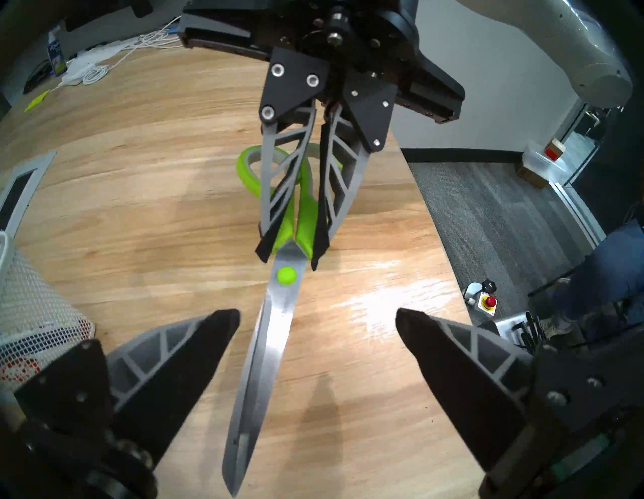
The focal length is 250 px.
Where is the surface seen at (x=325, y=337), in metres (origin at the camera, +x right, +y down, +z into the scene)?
(0.004, 0.068, 0.182)

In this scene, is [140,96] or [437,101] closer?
[437,101]

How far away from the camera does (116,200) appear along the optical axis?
0.23 meters

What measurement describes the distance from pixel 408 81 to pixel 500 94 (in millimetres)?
1604

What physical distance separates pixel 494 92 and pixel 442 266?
1.51 meters

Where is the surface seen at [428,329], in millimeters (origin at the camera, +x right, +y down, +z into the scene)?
(40, 31, 89)

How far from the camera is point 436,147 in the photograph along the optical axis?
142.1 centimetres

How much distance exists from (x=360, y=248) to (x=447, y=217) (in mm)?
1259

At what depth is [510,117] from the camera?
50.93 inches

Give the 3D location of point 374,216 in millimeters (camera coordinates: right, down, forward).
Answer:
(56, -32, 249)

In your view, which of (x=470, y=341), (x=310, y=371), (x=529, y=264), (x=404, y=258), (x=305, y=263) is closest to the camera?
(x=470, y=341)

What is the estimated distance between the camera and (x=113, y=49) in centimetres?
54.1

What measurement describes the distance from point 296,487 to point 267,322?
11.9 cm

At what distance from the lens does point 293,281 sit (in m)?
0.12

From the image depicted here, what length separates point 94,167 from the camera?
26.0 cm

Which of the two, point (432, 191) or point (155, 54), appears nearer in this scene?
point (155, 54)

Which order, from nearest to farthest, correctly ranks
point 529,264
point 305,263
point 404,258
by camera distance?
point 305,263 < point 404,258 < point 529,264

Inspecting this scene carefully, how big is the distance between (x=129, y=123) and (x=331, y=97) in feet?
1.20

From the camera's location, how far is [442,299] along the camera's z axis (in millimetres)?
206

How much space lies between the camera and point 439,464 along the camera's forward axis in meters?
0.14

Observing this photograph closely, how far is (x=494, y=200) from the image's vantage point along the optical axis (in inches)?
55.32

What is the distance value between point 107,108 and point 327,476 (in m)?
0.58

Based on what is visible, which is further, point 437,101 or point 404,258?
point 404,258
